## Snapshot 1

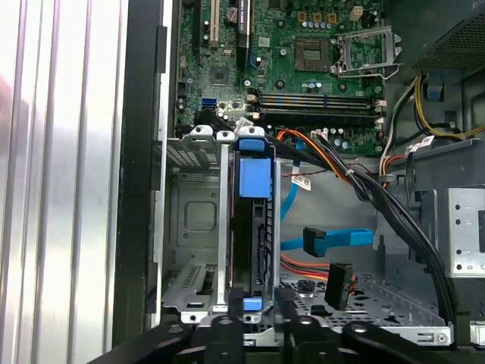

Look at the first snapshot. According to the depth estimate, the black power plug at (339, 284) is 17.9 cm from the camera.
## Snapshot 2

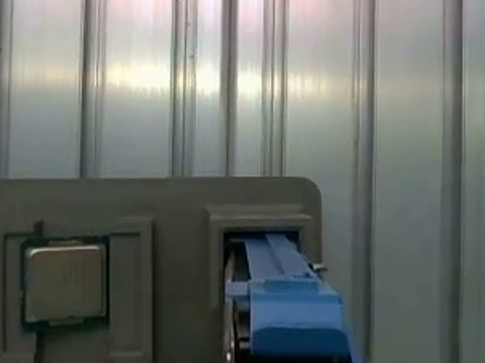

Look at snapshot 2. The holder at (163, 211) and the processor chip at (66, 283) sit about 4.9 cm from each other.
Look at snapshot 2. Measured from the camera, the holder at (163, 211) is 26.9 cm away.
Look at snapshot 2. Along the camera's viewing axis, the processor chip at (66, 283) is 25.8 cm out.
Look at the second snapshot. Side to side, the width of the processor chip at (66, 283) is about 3.2 cm.
